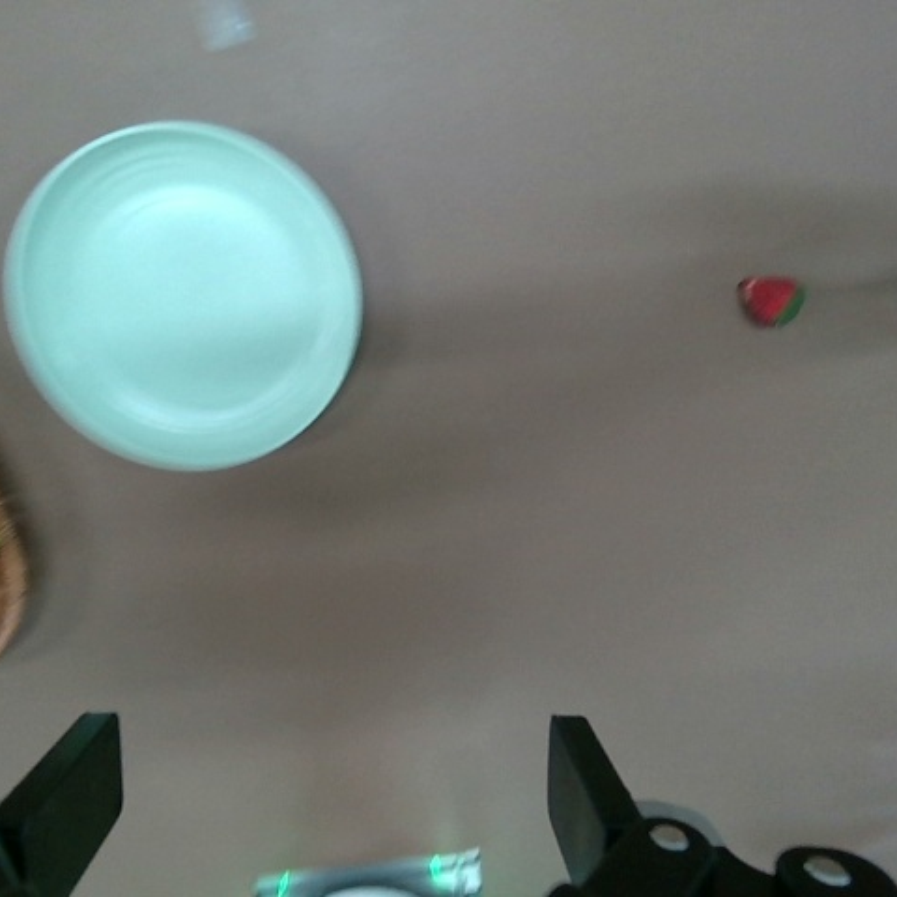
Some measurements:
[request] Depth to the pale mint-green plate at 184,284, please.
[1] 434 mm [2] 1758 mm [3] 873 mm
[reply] 1
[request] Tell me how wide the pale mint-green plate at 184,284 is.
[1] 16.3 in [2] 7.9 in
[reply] 2
